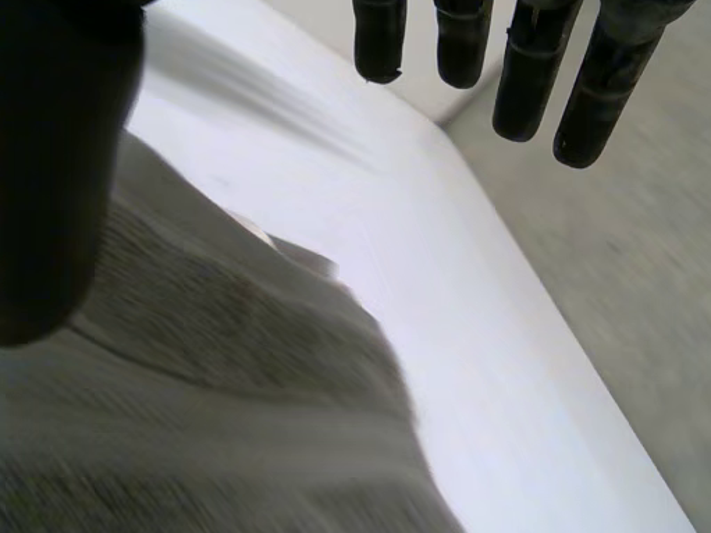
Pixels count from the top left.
the spot at pixel x=358, y=366 camera distance:
309 mm
line length the spot at pixel x=617, y=249 to the spot at pixel x=241, y=18:
512 mm
the spot at pixel x=241, y=18 depth estimate:
557 mm
the spot at pixel x=448, y=441 z-depth:
331 mm
the spot at pixel x=224, y=106 range from camera:
396 mm
